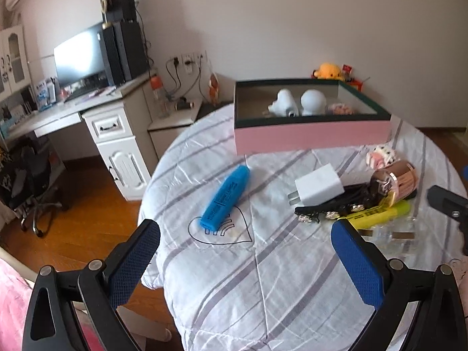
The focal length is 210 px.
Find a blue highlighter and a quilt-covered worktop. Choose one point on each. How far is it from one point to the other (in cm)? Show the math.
Blue highlighter: pixel (225, 197), depth ~ 23.5 cm
Quilt-covered worktop: pixel (248, 292), depth ~ 15.2 cm
Gap across the image ~ 7.6 cm
Depth gap = 23.5 - 15.2 = 8.3 cm
Straight-line distance = sqrt(gap across the image**2 + depth gap**2) = sqrt(7.6**2 + 8.3**2) = 11.3 cm
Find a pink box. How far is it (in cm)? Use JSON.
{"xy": [310, 138], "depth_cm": 31.1}
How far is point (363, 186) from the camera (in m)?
0.210
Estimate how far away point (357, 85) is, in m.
1.184
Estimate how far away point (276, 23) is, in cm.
113.7
